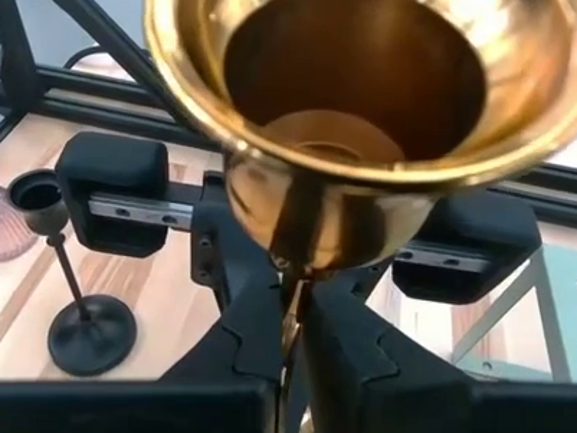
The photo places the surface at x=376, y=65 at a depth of 0.094 m.
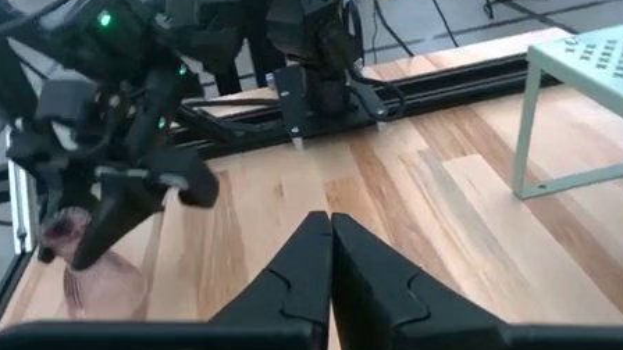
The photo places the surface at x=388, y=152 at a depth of 0.531 m.
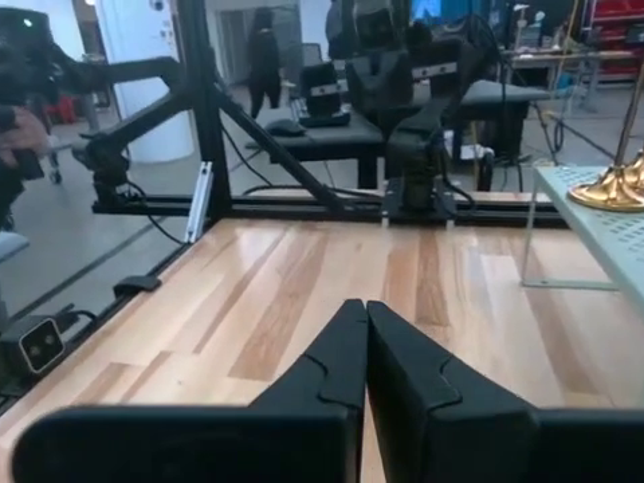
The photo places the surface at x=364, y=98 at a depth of 0.468 m.
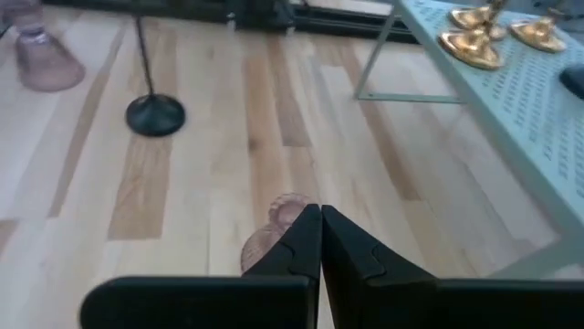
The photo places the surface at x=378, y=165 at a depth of 0.385 m.
